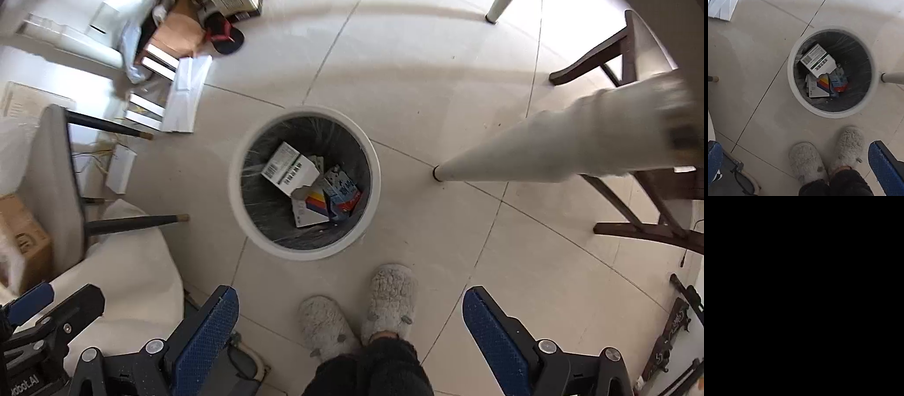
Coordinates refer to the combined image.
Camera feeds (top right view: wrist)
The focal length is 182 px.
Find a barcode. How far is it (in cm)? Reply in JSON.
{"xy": [808, 60], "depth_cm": 54.5}
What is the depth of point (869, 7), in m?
0.733
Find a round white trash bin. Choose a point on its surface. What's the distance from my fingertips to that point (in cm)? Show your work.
Where the fingertips would meet: at (793, 137), depth ≈ 13.1 cm
Round white trash bin: at (873, 78), depth ≈ 47.9 cm
Ahead = object depth - fingertip depth = 47.9 - 13.1 = 34.8 cm
Right of the fingertips ≈ 22.2 cm
Down from the fingertips ≈ -6.8 cm
Total distance = √(ahead² + right² + down²) = √(34.8² + 22.2² + (-6.8)²) = 41.8 cm
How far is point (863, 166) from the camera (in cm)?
74.9
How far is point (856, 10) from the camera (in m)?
0.734
